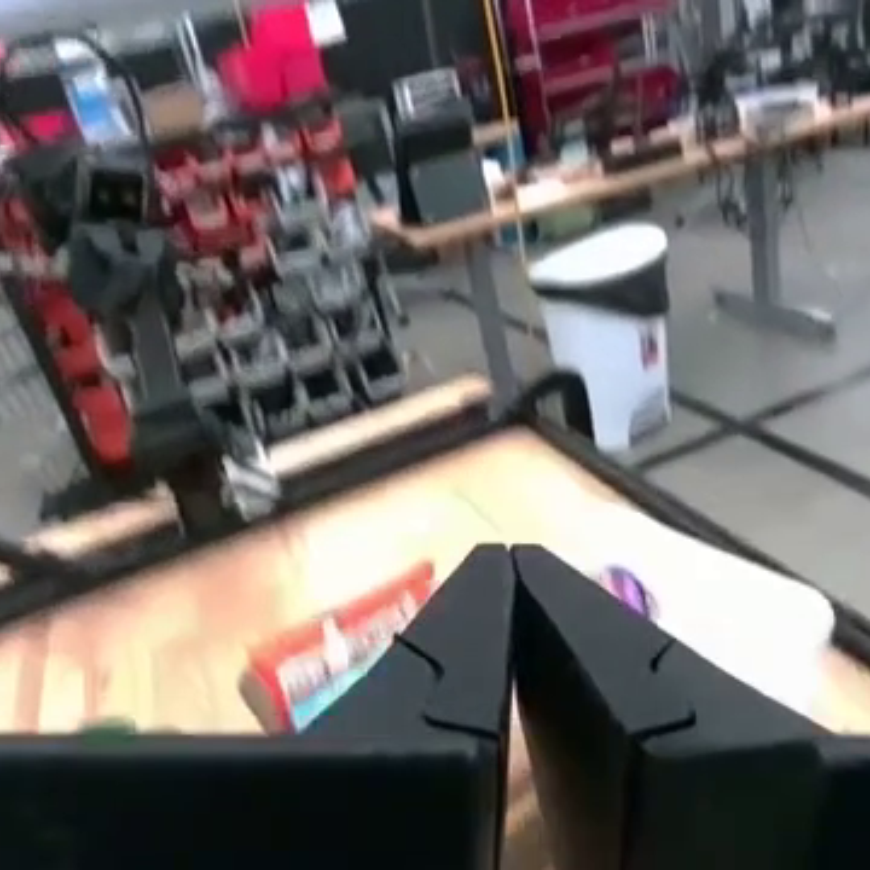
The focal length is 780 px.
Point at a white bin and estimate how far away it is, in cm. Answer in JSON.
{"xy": [600, 279], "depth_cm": 228.3}
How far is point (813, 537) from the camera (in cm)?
192.7
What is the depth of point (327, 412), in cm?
249.5
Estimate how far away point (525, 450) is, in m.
0.856
